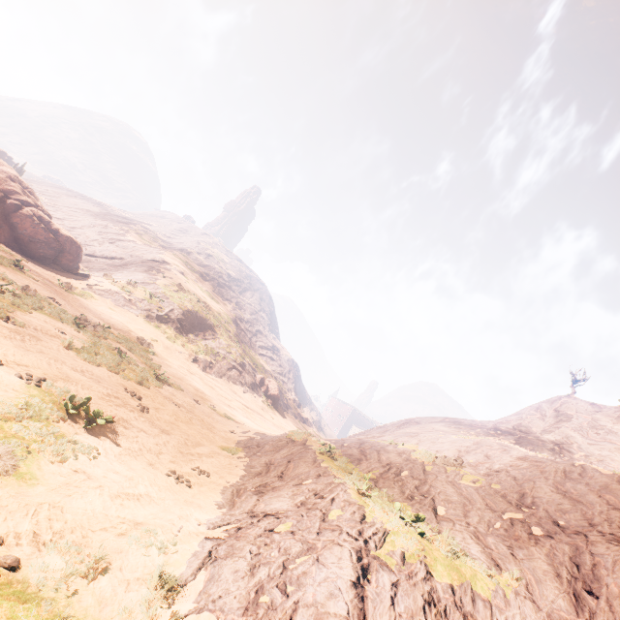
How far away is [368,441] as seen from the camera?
1692 centimetres

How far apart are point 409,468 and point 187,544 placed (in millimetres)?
9446

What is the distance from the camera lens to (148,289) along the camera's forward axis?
3425 cm

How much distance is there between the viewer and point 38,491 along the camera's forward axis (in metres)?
5.09

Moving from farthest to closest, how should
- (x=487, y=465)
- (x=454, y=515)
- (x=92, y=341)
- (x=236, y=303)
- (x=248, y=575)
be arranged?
1. (x=236, y=303)
2. (x=92, y=341)
3. (x=487, y=465)
4. (x=454, y=515)
5. (x=248, y=575)

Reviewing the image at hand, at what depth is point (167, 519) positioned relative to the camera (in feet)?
21.0

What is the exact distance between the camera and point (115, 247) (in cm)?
4684

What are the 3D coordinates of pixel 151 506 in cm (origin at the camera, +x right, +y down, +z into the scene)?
(-337, 418, 660)

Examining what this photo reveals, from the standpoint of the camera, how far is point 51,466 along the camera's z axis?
5805 mm

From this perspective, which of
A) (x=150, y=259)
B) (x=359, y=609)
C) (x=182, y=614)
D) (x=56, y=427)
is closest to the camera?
(x=182, y=614)

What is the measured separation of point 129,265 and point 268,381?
2474cm

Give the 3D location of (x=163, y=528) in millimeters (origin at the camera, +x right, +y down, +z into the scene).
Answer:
(-2867, 4267, 6055)

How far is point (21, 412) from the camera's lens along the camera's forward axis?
6664 mm

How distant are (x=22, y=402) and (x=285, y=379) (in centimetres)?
5825

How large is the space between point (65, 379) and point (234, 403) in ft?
63.1

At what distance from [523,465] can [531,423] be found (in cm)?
2454

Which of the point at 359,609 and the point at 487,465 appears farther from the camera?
the point at 487,465

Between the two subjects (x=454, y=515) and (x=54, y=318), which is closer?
(x=454, y=515)

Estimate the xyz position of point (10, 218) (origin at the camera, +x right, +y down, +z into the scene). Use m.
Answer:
(-22.55, -6.88, 23.31)

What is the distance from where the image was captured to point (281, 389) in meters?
56.5

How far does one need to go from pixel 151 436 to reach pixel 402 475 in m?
9.18

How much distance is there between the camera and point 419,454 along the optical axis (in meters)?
13.5

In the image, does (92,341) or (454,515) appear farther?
(92,341)
